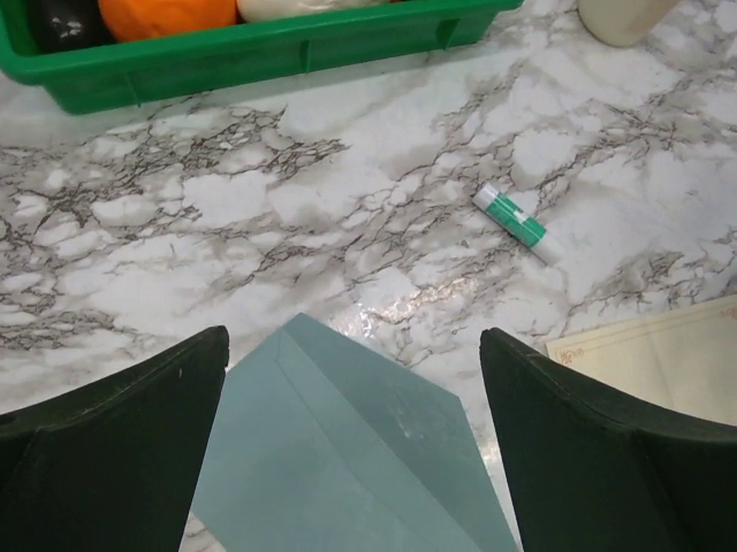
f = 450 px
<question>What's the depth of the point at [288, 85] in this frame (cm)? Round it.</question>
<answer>About 35 centimetres.</answer>
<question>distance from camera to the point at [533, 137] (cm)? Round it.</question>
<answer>About 39 centimetres.</answer>
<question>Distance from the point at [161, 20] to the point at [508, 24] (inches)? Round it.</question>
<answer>About 12 inches.</answer>
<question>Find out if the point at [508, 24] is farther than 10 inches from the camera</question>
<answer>Yes.</answer>
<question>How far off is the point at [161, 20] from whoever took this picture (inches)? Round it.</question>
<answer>About 11 inches.</answer>
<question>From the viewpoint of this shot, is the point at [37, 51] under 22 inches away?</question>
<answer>Yes.</answer>
